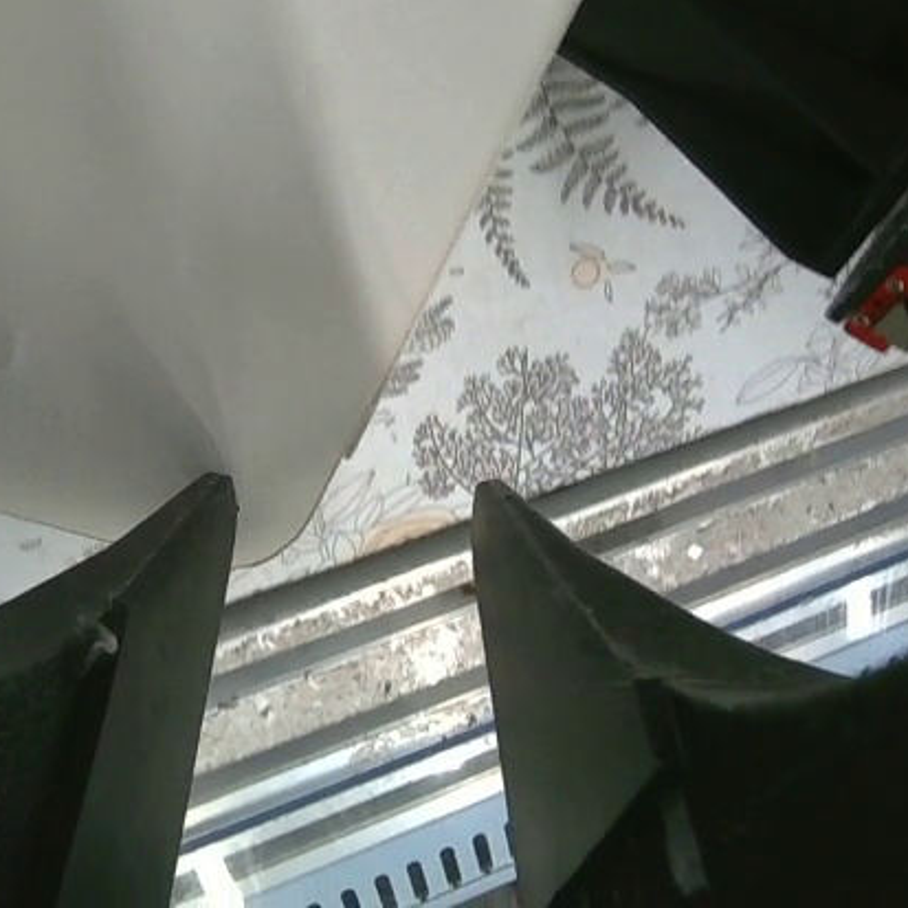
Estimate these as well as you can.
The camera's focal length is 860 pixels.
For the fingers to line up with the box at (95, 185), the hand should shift 36mm to the left.
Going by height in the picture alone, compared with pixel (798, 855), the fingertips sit higher.
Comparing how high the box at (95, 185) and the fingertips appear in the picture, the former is higher.
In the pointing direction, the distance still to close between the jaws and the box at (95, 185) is 24mm.
